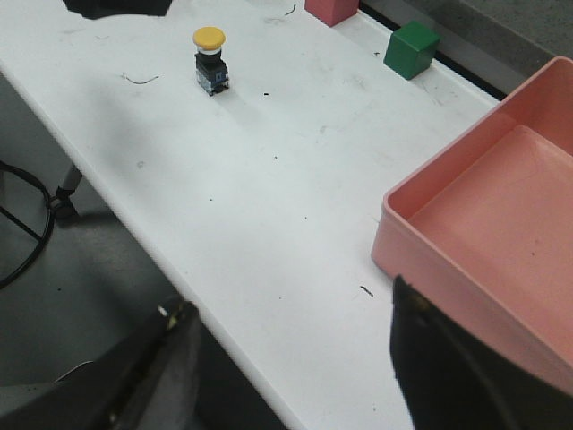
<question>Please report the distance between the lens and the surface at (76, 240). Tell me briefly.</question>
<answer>The surface at (76, 240) is at a depth of 1311 mm.</answer>
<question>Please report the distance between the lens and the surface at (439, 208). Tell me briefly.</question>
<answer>The surface at (439, 208) is at a depth of 494 mm.</answer>
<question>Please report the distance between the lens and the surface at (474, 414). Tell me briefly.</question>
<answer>The surface at (474, 414) is at a depth of 68 mm.</answer>
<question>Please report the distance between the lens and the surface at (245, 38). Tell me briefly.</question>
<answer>The surface at (245, 38) is at a depth of 642 mm.</answer>
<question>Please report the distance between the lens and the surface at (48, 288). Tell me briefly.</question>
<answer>The surface at (48, 288) is at a depth of 1227 mm.</answer>
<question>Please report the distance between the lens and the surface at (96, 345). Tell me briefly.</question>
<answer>The surface at (96, 345) is at a depth of 1150 mm.</answer>
